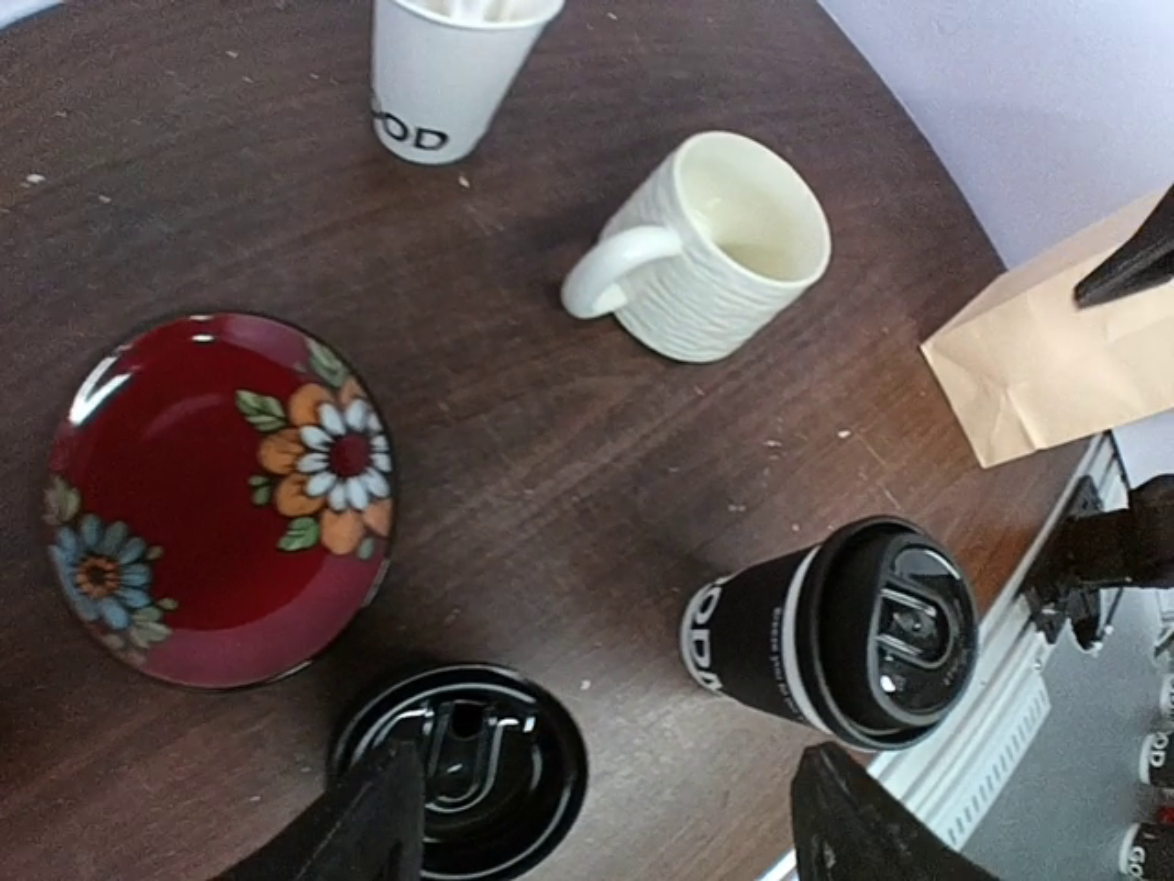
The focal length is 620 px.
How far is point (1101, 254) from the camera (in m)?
0.281
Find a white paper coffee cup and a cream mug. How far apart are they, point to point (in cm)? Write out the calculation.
White paper coffee cup: at (443, 72), depth ≈ 23.4 cm
Cream mug: at (753, 228), depth ≈ 32.6 cm
Offset across the image ≈ 16.2 cm
Depth offset = 32.6 − 23.4 = 9.2 cm
Distance = √(offset across the image² + depth offset²) = √(16.2² + 9.2²) = 18.6 cm
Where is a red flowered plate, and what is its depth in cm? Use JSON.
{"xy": [222, 490], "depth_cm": 22.5}
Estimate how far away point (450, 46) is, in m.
0.218
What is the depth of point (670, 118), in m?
0.386
